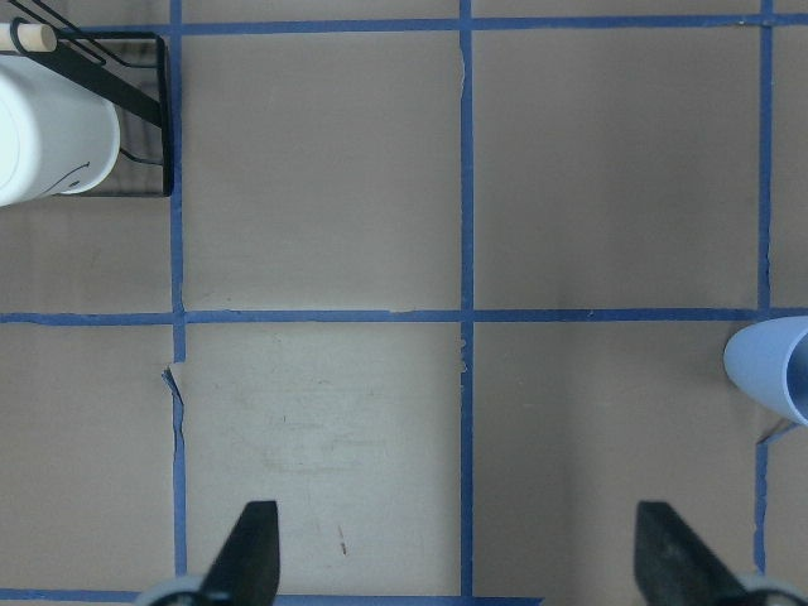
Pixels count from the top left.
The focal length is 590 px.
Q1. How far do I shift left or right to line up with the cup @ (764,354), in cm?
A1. From here, 23.4 cm right.

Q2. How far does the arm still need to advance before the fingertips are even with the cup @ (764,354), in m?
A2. About 0.250 m.

